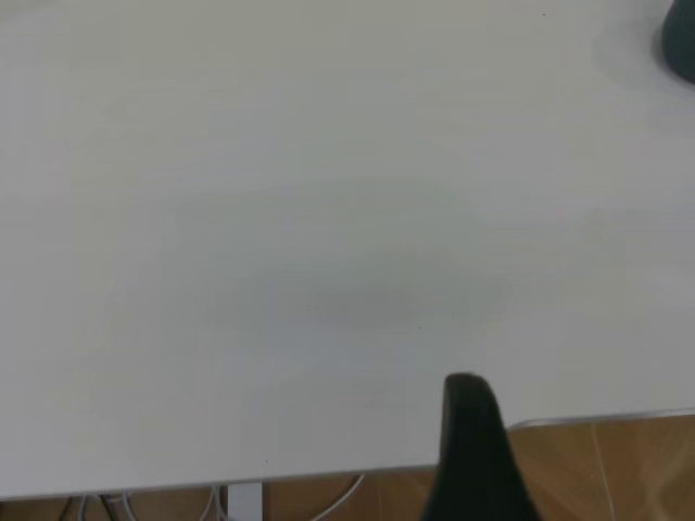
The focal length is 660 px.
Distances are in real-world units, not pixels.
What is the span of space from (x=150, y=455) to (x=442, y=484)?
41.0cm

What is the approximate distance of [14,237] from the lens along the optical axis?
0.532 m

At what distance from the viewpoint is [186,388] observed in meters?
0.476

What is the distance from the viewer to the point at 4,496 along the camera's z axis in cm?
45.2

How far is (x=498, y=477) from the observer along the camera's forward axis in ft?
0.298

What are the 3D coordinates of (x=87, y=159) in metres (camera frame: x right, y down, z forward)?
(-0.224, -0.092, 0.561)

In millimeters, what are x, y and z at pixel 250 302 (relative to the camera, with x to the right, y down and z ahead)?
(-79, 26, 502)

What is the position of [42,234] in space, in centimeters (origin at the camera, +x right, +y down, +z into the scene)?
(-24.7, -2.7, 53.2)

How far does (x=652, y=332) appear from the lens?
0.481 meters

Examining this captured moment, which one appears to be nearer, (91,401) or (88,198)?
(91,401)

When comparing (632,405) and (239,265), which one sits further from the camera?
(239,265)

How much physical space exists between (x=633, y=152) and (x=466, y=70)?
6.22 inches

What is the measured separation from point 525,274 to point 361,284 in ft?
0.407

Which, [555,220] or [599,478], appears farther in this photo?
[599,478]

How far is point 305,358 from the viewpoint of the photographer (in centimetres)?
48.2

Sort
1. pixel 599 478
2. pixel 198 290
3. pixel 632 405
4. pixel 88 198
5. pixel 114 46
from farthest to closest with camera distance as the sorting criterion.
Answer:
pixel 599 478 → pixel 114 46 → pixel 88 198 → pixel 198 290 → pixel 632 405

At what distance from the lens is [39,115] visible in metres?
0.583

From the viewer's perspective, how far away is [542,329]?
485 mm

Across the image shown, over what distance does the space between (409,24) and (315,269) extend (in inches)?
10.27

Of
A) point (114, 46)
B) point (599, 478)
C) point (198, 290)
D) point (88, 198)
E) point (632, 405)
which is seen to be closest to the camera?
point (632, 405)

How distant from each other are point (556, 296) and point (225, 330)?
24.7 cm

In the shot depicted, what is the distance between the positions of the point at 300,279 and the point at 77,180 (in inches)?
8.18

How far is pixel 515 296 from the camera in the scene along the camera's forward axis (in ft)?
1.629
